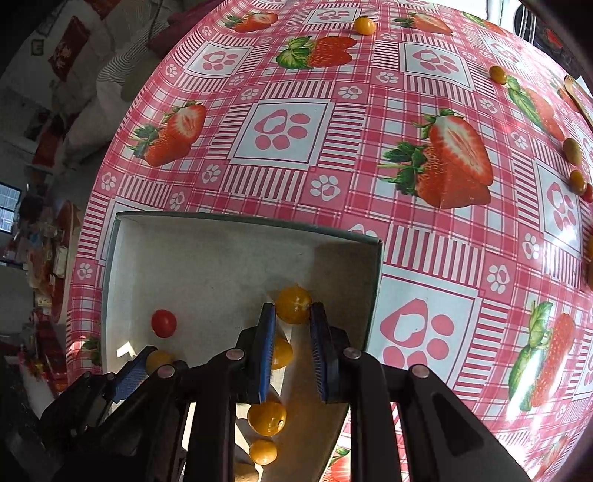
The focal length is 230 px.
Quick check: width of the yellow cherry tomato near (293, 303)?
0.018 metres.
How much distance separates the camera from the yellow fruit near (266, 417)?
0.105 metres.
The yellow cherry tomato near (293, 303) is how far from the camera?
0.117 metres.
